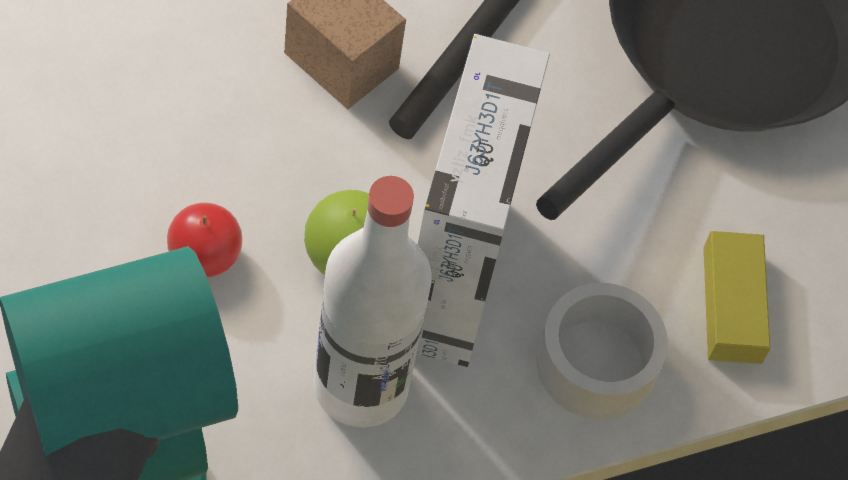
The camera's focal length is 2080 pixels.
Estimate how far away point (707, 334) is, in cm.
169.2
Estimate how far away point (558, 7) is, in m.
1.838
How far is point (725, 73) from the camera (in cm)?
181.6
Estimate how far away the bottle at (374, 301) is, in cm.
147.4
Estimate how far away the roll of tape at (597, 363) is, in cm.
164.9
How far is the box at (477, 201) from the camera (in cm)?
146.4
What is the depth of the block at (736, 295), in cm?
174.1
